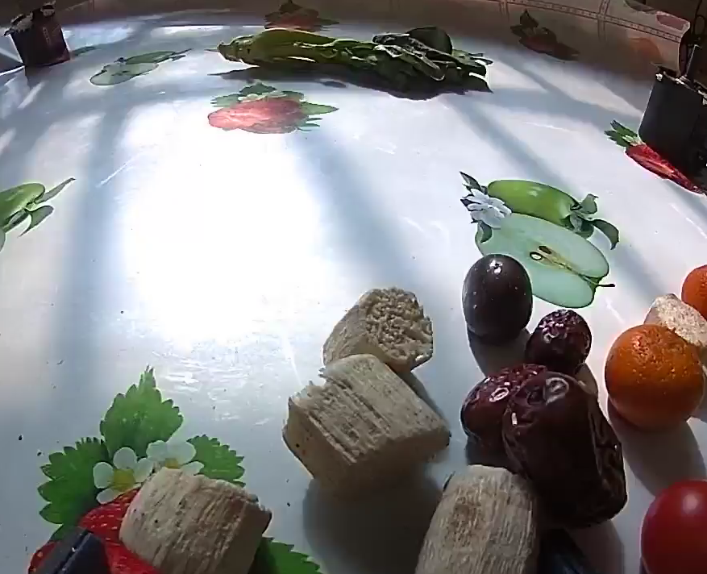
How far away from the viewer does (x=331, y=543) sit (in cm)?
10.4

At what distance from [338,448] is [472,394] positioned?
0.04 m

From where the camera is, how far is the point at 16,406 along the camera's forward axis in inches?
4.92

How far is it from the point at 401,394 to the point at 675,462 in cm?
9.7

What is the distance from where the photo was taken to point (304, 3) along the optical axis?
0.49 m

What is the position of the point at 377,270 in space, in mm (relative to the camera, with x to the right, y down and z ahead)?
(8, -6, 175)

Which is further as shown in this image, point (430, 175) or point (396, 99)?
point (396, 99)

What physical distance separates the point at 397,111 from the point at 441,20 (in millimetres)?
287

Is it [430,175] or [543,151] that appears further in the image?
[543,151]

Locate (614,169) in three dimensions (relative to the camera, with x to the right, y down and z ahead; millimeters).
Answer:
(156, -77, 265)

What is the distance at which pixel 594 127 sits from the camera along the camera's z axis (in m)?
0.31

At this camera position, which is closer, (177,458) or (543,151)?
(177,458)

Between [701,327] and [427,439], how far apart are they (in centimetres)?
12.2

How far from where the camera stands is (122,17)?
0.49 metres

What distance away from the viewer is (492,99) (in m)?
0.32

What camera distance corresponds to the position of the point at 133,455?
11.7 centimetres

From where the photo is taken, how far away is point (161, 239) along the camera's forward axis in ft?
0.60
